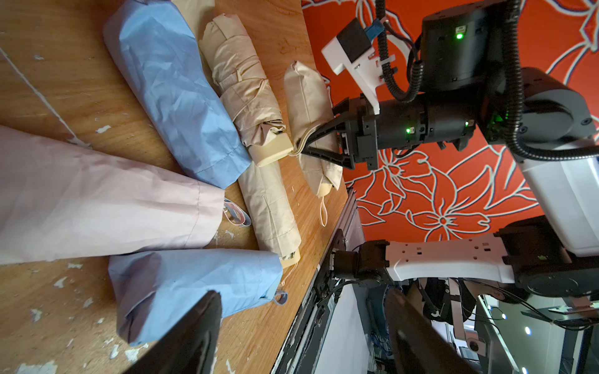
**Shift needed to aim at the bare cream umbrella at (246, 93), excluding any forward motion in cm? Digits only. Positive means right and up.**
[-7.1, 6.0]

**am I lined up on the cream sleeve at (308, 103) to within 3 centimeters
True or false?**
false

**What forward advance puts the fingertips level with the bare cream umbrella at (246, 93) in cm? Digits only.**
22.0

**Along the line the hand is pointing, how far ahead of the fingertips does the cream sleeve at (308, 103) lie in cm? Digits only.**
21.5

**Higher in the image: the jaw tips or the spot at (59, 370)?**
the jaw tips

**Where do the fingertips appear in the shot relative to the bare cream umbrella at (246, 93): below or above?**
below

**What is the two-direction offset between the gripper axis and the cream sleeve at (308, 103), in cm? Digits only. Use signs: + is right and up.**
[0.7, 5.0]

